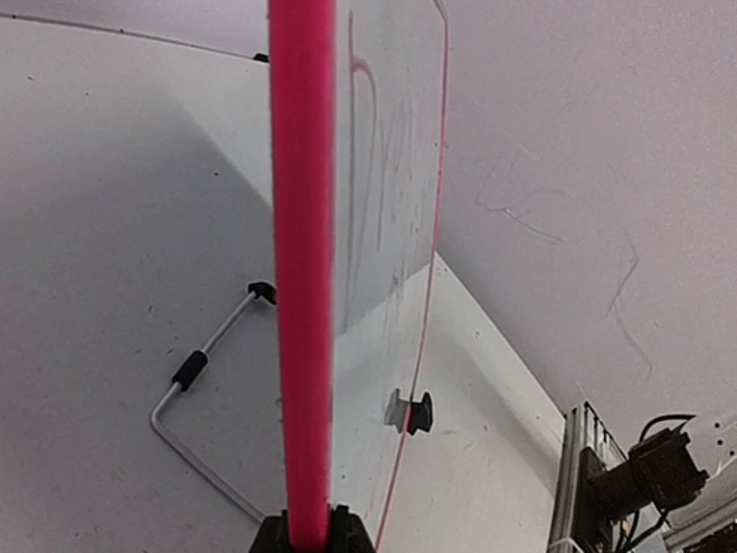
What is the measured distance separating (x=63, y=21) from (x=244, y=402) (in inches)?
17.89

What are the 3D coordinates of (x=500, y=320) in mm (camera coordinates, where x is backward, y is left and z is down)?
(-733, -194, 64)

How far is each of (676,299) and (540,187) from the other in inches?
9.98

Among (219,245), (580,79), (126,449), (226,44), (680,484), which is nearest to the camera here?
(126,449)

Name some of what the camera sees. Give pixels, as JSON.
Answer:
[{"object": "bent wire stand", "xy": [192, 368]}]

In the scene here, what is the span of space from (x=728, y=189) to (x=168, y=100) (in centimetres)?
70.3

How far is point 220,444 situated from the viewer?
0.858 feet

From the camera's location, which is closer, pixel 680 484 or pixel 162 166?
pixel 162 166

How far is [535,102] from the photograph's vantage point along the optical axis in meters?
0.66

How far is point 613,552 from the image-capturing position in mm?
477

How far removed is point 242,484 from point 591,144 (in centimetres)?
61.0

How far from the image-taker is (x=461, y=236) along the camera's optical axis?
0.73 meters

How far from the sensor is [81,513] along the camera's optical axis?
180 millimetres

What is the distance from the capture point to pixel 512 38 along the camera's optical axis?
64.6cm

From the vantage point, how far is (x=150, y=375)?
0.841 feet

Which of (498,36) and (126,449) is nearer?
(126,449)

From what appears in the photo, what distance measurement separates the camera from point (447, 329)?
1.888 feet

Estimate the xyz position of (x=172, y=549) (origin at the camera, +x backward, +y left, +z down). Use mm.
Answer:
(-201, 88, 128)
